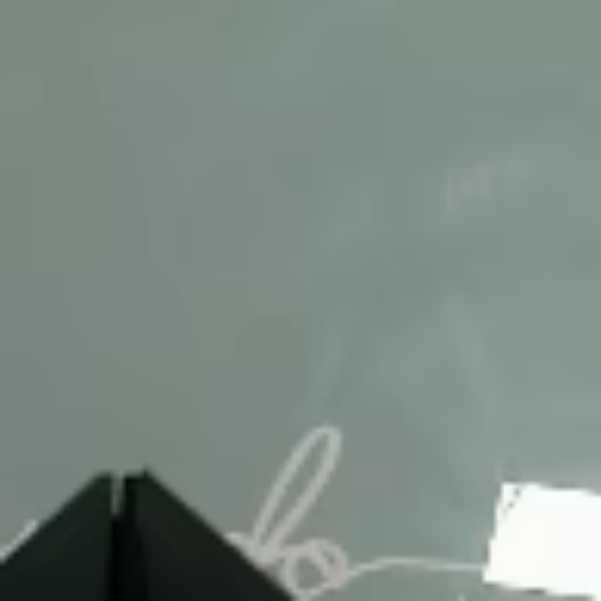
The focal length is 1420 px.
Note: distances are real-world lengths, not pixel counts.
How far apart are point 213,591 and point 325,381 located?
0.360ft

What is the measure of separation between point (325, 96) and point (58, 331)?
6.6 centimetres

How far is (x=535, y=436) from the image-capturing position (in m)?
0.27

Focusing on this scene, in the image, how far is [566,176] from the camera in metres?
0.24

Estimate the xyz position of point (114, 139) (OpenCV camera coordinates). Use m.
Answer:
(-0.032, -0.028, 0.241)

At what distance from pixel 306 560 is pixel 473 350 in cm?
5.5

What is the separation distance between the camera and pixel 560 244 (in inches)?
9.76

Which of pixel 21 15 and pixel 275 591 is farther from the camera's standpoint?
pixel 21 15

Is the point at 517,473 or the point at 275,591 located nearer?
the point at 275,591

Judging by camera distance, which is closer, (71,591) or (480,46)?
(71,591)

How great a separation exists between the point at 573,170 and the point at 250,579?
11.1 cm

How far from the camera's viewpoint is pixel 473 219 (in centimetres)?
24.6

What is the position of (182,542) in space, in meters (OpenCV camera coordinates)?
(-0.014, 0.029, 0.169)

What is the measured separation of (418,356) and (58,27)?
86mm

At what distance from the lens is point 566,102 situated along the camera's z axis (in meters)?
0.24

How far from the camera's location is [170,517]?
0.581 ft

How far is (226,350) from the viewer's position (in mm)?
259

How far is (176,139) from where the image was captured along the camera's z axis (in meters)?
0.24

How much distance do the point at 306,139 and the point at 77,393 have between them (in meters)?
0.07

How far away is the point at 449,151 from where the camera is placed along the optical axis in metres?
0.24

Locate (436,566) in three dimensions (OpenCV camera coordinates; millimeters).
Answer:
(25, 51, 279)
